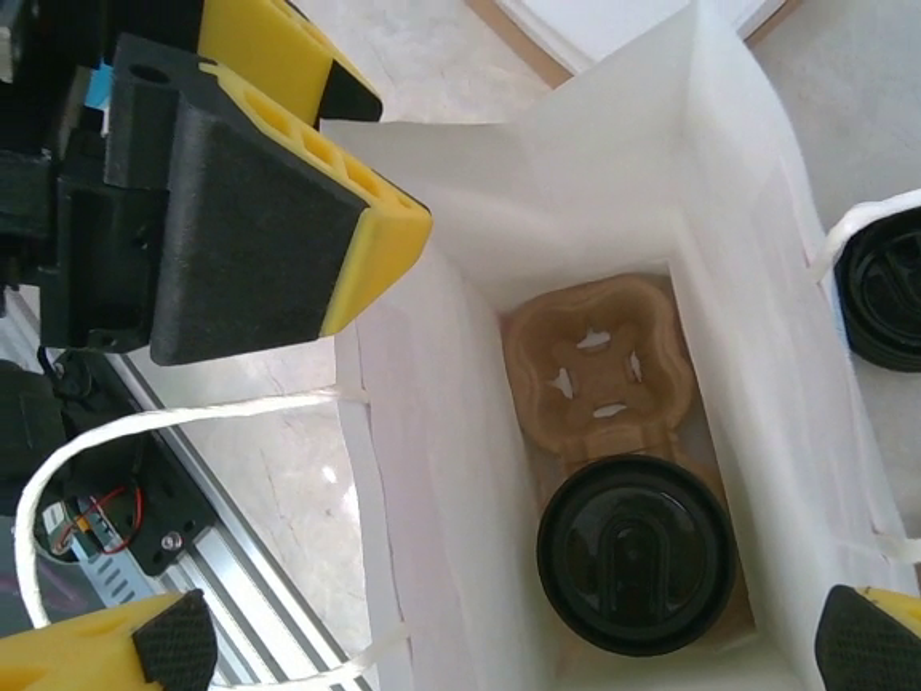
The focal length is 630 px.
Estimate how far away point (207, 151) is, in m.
0.11
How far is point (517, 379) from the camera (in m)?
0.39
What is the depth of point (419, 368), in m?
0.22
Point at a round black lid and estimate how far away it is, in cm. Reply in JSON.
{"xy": [633, 543], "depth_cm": 27.5}
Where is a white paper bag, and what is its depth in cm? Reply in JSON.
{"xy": [659, 167], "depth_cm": 22.2}
